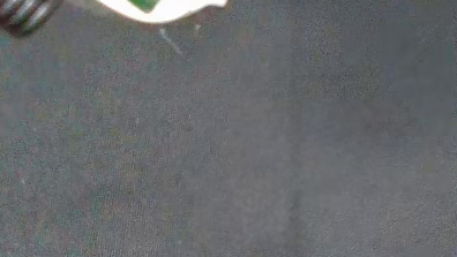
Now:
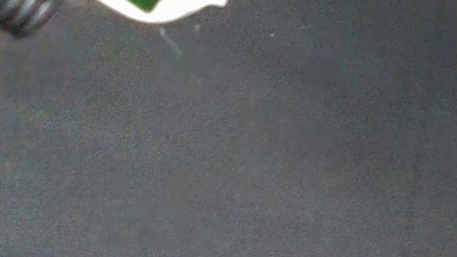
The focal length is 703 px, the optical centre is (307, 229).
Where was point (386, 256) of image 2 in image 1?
[261, 220]
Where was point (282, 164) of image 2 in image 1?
[67, 125]
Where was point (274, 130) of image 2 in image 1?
[49, 82]
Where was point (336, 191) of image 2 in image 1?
[164, 145]
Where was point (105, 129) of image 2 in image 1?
out of view
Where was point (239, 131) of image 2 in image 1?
out of view
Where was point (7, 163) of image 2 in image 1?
out of view
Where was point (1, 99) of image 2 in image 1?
out of view
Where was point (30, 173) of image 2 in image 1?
out of view
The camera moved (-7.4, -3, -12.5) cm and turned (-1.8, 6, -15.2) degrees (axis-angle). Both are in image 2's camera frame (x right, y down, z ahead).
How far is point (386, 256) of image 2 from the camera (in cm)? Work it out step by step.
Same point in image 1: (261, 220)
Lens distortion: small
Corrected for the turn = (261, 220) rotated by (1.8, -6, 15.2) degrees = (194, 176)
Disparity in x = 194 − 386 = -192 px
Pixels from centre = 194 − 307 = -113 px
Depth = (focal length × move right − pixels from centre × move ahead) ÷ disparity = (703 × (-7.4) − (-113) × (-12.5)) ÷ (-192) = (-5202.2 − 1412.5) ÷ (-192) = -6614.7 ÷ (-192) = 34.5 cm
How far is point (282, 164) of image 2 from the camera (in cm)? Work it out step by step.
Same point in image 1: (67, 125)
Lens distortion: small
Corrected for the turn = (67, 125) rotated by (1.8, -6, 15.2) degrees = (21, 26)
Disparity in x = 21 − 282 = -261 px
Pixels from centre = 21 − 307 = -286 px
Depth = (focal length × move right − pixels from centre × move ahead) ÷ disparity = (703 × (-7.4) − (-286) × (-12.5)) ÷ (-261) = (-5202.2 − 3575) ÷ (-261) = -8777.2 ÷ (-261) = 33.6 cm
